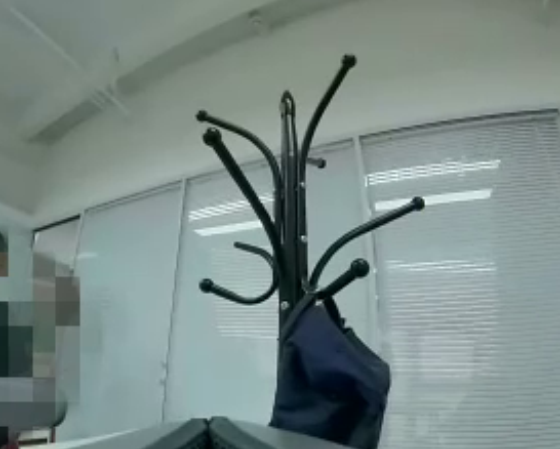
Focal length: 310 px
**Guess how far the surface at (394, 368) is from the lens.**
3.9 ft

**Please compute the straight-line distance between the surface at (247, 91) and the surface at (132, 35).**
3.2 ft

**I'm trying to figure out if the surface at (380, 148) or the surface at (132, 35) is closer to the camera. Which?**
the surface at (380, 148)

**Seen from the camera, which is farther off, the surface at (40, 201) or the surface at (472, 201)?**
the surface at (40, 201)

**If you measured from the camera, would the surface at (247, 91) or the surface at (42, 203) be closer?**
the surface at (247, 91)

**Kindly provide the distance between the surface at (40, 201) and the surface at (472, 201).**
11.6 ft

